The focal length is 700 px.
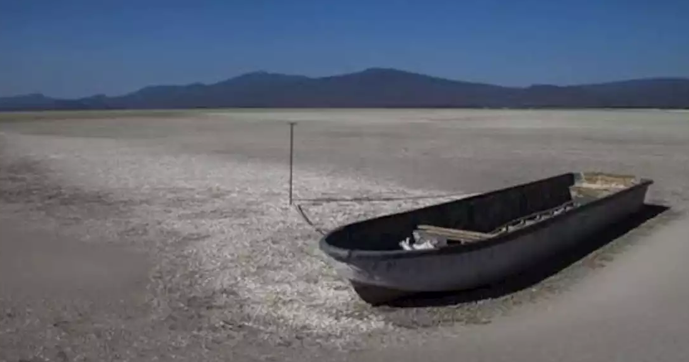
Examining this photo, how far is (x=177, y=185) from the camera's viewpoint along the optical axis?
40.2 ft

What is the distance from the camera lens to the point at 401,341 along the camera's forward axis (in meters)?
4.71

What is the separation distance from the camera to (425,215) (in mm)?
6896

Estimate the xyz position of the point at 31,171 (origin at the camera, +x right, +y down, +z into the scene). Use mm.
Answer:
(-6488, -202, 14385)

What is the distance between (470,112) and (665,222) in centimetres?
5798

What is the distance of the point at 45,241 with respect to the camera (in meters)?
7.74

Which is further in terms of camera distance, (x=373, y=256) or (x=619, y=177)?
(x=619, y=177)

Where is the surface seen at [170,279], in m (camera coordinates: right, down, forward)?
(-1.57, 0.88, 6.30)

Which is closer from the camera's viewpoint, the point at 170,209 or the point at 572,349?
the point at 572,349

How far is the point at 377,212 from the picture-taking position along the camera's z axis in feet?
31.4

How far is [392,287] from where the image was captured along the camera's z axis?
5.12 m

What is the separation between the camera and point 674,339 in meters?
4.76

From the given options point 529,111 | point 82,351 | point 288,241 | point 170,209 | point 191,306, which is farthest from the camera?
point 529,111

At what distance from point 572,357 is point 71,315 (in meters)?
3.58

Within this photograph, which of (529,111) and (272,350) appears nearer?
(272,350)

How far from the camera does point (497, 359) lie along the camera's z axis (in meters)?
4.39

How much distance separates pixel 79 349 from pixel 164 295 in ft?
4.19

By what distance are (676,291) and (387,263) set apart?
8.67ft

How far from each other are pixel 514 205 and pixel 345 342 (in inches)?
170

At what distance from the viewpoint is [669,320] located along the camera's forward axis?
5162 mm

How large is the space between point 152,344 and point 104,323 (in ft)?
2.03

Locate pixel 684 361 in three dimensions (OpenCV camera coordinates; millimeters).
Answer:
(2087, 1106, 4380)

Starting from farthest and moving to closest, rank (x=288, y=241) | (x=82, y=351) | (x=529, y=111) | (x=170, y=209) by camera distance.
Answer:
(x=529, y=111)
(x=170, y=209)
(x=288, y=241)
(x=82, y=351)
